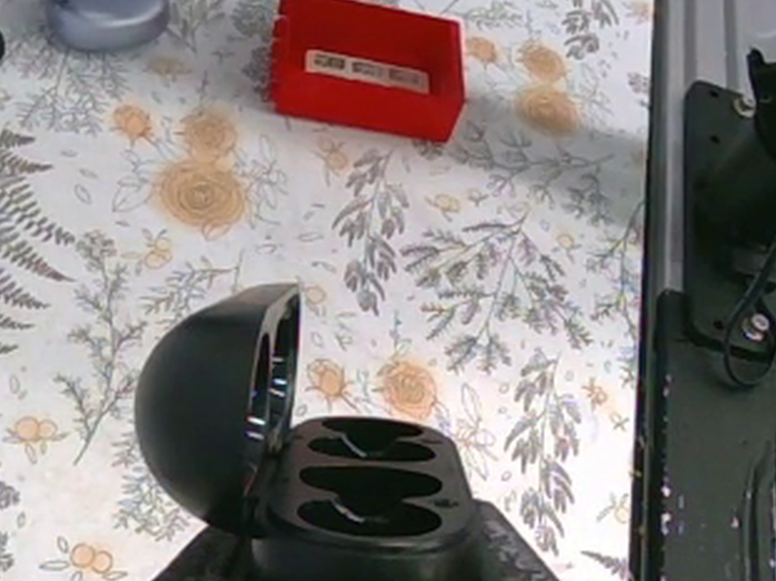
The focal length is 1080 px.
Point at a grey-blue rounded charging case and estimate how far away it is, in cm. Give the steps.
Location: (111, 6)
Edge pixels: (46, 8), (168, 8)
Size in the image = 168 − 46 = 122 px
True size ≈ 6.1 cm
Distance = focal length × true size ÷ size in the image = 1080 × 6.1 ÷ 122 = 54.0 cm
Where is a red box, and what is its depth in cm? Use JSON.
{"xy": [368, 73], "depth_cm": 60.3}
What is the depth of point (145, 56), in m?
0.569
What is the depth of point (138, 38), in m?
0.558
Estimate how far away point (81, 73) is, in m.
0.551
